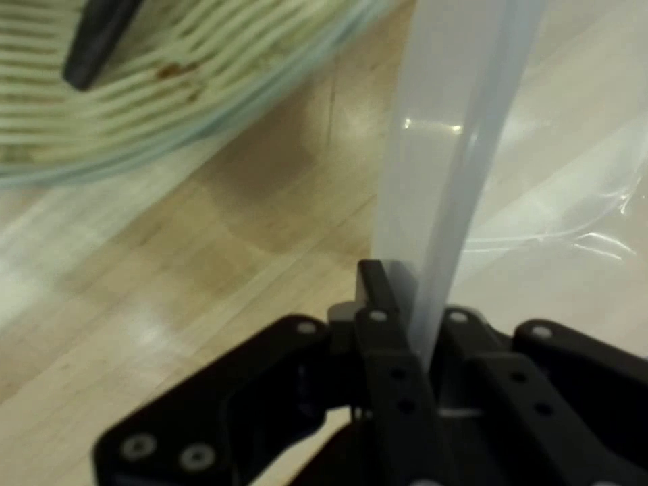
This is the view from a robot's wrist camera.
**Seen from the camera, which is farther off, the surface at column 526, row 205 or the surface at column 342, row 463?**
the surface at column 526, row 205

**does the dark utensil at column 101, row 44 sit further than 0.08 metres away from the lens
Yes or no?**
yes

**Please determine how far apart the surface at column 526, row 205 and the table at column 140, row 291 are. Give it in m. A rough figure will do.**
0.17 metres

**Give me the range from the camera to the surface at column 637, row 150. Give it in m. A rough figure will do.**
0.24 metres

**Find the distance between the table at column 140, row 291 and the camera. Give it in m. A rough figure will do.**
0.19 metres

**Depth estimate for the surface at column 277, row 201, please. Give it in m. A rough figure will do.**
0.19 metres

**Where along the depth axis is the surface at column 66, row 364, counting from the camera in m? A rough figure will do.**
0.20 metres

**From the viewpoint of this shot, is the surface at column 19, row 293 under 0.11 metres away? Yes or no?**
no

